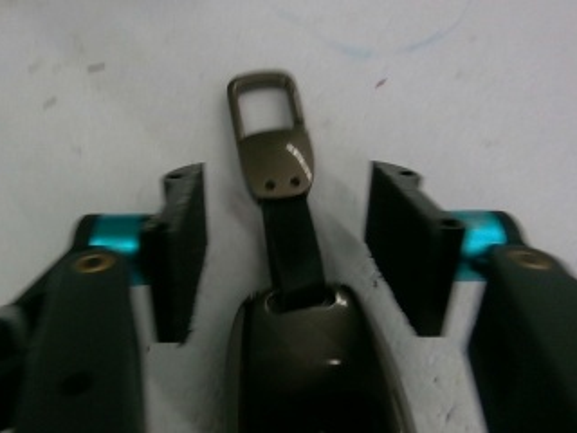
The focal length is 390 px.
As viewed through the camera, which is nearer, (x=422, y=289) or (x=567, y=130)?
(x=422, y=289)

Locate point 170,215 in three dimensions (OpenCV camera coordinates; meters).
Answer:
(-0.023, 0.000, 0.073)

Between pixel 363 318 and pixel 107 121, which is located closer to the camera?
pixel 363 318

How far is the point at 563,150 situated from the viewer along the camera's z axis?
0.13 meters

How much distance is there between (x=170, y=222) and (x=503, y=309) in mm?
58

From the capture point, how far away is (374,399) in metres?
0.08

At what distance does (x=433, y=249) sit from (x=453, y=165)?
2.24 inches

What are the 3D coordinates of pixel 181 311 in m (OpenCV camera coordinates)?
(-0.021, 0.019, 0.076)

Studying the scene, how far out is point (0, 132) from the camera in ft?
0.36

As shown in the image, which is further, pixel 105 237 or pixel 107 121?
pixel 107 121

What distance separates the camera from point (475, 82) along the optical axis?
0.13m

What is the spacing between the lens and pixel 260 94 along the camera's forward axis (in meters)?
0.12

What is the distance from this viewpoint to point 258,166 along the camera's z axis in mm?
106

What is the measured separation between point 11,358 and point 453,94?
13.5 centimetres

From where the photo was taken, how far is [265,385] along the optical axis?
80mm

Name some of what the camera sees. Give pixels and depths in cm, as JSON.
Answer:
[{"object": "key fob", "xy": [298, 334], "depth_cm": 8.5}]

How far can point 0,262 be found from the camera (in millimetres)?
98

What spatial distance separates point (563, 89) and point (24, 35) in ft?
0.58
